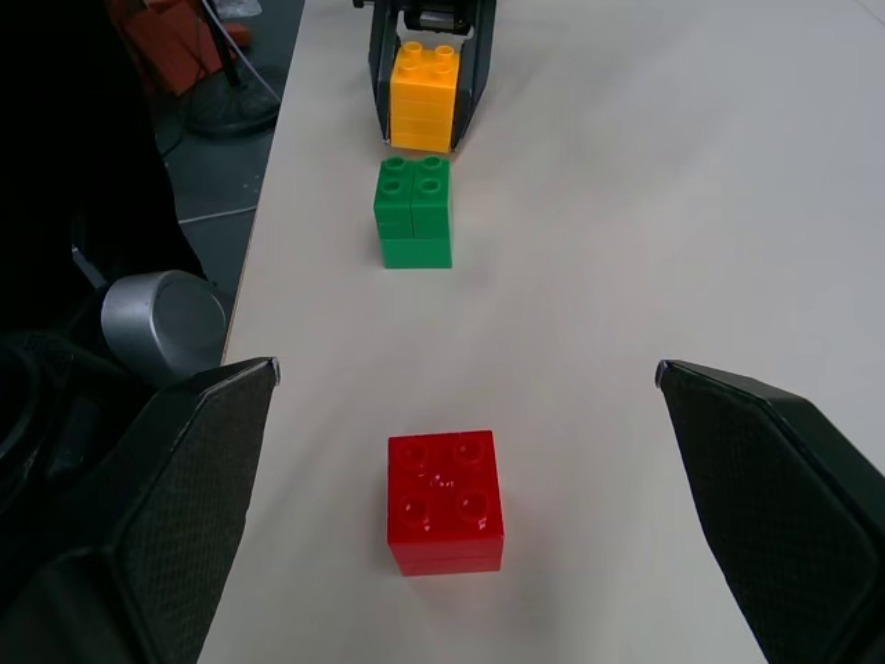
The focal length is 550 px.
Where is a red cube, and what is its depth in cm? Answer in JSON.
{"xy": [444, 497], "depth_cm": 14.6}
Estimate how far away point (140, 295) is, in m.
0.376
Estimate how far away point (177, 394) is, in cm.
7.1
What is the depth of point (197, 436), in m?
0.067
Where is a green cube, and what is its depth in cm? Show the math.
Pixel: (397, 172)
Edge pixels: (394, 157), (394, 238)
Size in pixels = 238 − 157 = 81 px
Actual size ≈ 3.5 cm
Depth = focal length × actual size ÷ size in pixels = 550 × 3.5 ÷ 81 = 23.8 cm
